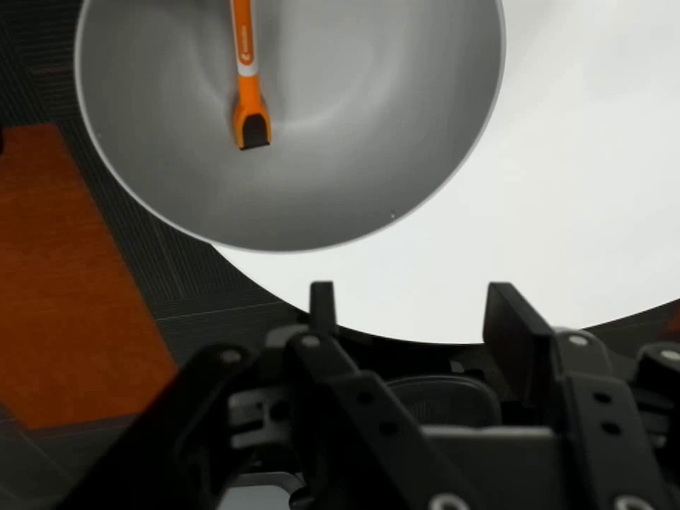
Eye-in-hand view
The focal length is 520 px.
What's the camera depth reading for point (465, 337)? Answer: 51.3 cm
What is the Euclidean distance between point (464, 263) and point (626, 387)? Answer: 33.2 cm
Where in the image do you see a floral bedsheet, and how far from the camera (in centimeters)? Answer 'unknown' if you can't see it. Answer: unknown
